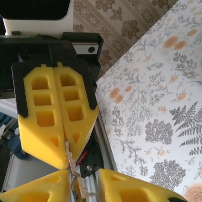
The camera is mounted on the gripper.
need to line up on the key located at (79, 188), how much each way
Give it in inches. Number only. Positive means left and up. [0.1, 0.0]
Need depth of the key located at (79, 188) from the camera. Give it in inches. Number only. 3.4
